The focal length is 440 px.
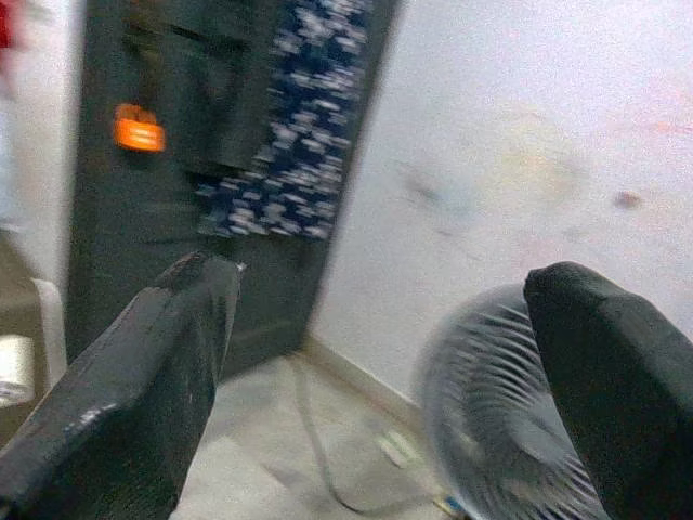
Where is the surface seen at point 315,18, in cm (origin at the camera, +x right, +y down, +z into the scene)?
(-6.5, -54.1, 98.1)

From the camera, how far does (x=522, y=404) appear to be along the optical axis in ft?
1.399

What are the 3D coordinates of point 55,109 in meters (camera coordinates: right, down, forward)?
(-0.486, -0.249, 0.729)

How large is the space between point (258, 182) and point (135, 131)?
301 mm

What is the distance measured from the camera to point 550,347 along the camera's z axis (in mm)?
91

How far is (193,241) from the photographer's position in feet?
3.359

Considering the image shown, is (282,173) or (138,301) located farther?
(282,173)

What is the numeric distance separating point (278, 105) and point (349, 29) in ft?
0.850

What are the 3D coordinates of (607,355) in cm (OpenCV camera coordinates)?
(4.4, 1.6, 7.2)

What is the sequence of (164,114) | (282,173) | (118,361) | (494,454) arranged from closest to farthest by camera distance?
1. (118,361)
2. (494,454)
3. (164,114)
4. (282,173)

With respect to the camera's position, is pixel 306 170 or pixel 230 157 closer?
pixel 230 157

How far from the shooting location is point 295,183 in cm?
113.4

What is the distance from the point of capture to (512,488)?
17.31 inches

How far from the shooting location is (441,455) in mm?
462

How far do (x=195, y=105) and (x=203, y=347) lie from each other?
0.913m

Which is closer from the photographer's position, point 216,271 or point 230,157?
point 216,271

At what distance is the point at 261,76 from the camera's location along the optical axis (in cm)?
87.8

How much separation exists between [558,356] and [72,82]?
876mm

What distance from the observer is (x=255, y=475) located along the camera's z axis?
104.3 cm

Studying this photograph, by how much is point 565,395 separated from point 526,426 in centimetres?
38.7

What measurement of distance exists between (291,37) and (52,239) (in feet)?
2.109

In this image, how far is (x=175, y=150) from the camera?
905 millimetres

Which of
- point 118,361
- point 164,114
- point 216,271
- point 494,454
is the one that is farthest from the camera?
point 164,114
